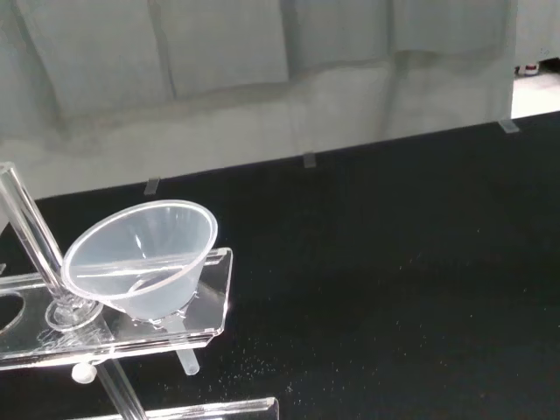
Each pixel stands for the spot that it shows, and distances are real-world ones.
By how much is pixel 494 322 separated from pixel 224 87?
79.5 centimetres

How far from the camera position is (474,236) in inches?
24.39

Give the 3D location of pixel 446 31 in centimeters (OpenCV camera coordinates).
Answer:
(33.2, -36.3, 109.0)

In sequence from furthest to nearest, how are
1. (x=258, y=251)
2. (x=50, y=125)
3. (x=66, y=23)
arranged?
(x=50, y=125) → (x=66, y=23) → (x=258, y=251)

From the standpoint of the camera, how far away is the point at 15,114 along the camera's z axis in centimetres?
114.8

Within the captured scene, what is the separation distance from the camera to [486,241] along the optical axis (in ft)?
1.998

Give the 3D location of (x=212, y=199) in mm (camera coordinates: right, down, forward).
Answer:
(-103, -18, 782)

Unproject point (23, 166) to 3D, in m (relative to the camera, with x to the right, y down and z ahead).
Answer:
(-0.587, -0.101, 1.223)

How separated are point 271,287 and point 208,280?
272 millimetres

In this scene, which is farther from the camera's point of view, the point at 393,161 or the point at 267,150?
the point at 267,150

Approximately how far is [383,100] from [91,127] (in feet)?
2.116

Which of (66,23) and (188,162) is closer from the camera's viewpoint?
(66,23)

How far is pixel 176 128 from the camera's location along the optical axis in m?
1.199

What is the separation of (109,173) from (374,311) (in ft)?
2.926

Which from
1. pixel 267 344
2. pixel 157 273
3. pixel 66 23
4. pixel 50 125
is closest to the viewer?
pixel 157 273

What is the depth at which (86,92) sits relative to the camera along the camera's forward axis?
1128 mm

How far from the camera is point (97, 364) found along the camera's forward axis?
0.354m

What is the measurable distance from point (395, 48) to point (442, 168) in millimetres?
454

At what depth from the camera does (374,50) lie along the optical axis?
111.0 cm

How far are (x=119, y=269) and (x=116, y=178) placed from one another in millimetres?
989

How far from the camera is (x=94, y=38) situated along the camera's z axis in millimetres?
1058

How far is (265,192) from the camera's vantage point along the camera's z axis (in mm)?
773

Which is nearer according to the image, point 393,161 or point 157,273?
point 157,273
